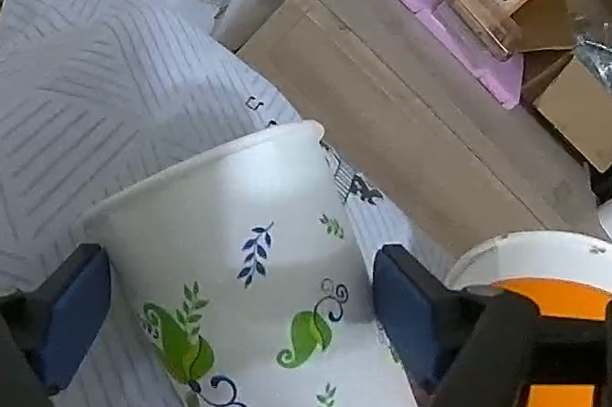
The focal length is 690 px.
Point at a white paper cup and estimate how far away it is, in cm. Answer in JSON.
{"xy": [234, 253], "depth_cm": 13.9}
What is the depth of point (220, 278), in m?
0.139
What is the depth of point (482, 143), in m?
0.563
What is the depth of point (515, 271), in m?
0.208
